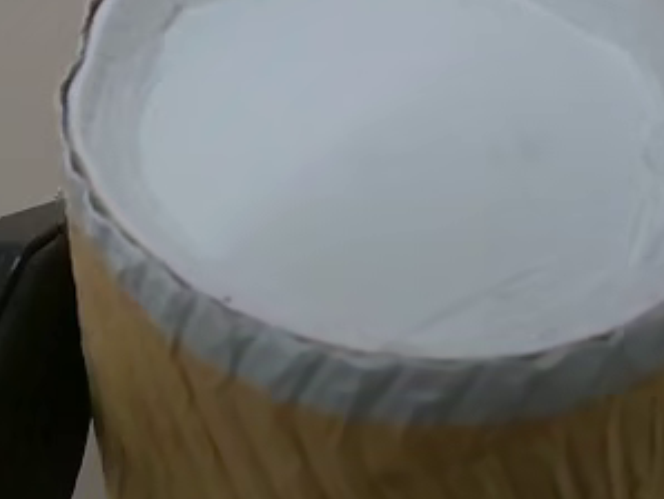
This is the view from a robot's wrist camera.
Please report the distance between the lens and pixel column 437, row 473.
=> Approximately 59 mm.
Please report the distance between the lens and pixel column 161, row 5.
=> Approximately 77 mm.
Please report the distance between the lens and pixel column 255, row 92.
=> Approximately 73 mm.
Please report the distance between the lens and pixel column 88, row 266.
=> Approximately 65 mm.
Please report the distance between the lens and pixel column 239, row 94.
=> Approximately 72 mm.
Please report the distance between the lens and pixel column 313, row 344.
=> Approximately 56 mm.
